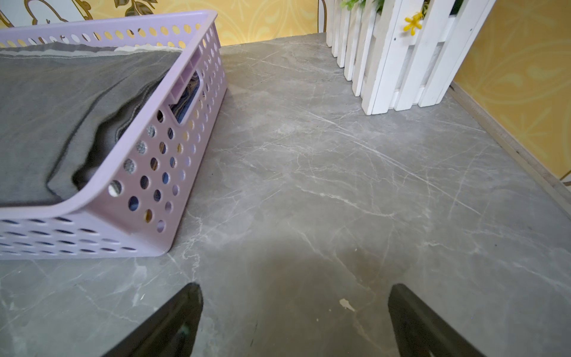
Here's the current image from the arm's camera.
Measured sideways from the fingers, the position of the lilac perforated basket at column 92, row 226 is 10.7 centimeters left.
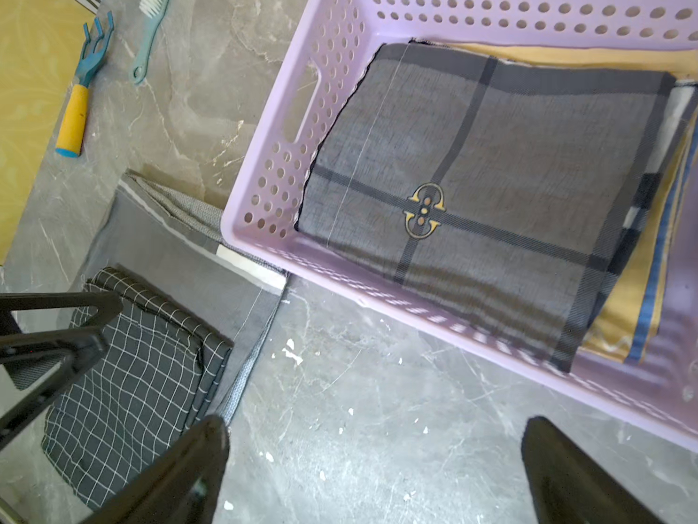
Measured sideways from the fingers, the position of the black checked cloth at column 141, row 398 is 23.2 centimeters left.
